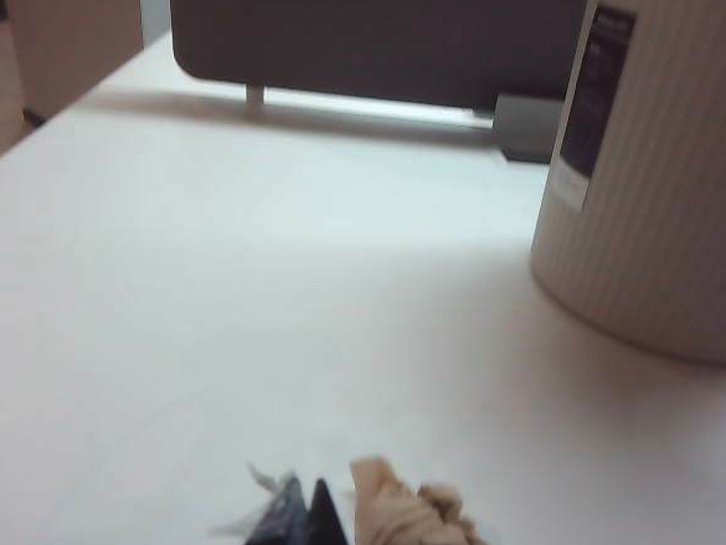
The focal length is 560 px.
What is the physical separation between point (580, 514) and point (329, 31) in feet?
2.031

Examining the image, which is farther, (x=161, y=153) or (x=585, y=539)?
(x=161, y=153)

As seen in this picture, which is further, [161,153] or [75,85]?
[75,85]

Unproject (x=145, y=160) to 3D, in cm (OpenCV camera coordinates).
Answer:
(-21.4, -11.0, 55.7)

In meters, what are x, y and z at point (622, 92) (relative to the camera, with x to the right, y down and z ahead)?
(0.154, -0.107, 0.337)

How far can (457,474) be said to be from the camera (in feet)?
0.908

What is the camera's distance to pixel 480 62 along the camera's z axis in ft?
2.393

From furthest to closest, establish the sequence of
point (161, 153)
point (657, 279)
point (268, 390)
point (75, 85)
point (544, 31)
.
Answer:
point (75, 85)
point (544, 31)
point (161, 153)
point (657, 279)
point (268, 390)

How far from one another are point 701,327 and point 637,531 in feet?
0.515

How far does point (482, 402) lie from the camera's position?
0.321 metres

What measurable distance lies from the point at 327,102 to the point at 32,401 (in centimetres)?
60.7

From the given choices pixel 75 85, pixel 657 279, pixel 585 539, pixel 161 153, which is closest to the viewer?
pixel 585 539

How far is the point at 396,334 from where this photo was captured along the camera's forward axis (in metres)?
0.366

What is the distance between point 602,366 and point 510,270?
0.117 meters

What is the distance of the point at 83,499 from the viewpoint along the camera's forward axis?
24.2cm

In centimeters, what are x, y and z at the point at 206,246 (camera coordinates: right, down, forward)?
(-12.0, -2.0, 43.2)

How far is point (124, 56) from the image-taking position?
6.128 ft

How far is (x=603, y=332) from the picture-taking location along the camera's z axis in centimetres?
39.5

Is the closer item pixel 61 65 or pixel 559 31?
pixel 559 31

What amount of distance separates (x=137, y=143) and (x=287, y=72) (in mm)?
230

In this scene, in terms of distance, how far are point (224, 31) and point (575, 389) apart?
0.597 m

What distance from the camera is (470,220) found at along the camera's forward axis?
20.67 inches

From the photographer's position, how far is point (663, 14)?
30.2cm
